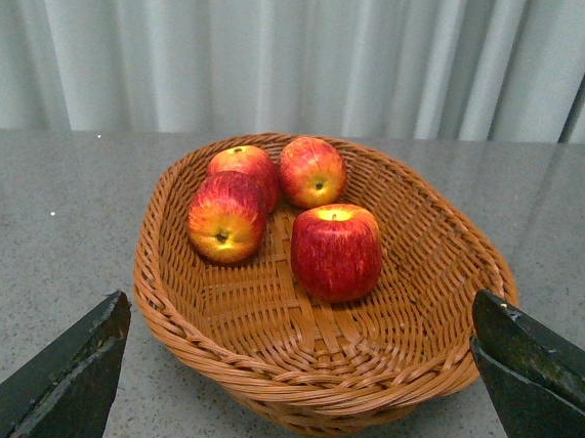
**Question:** Is the gap between the fingertips and the apple near <335, 236> smaller than 0.1 m? (yes/no)
**Answer:** No.

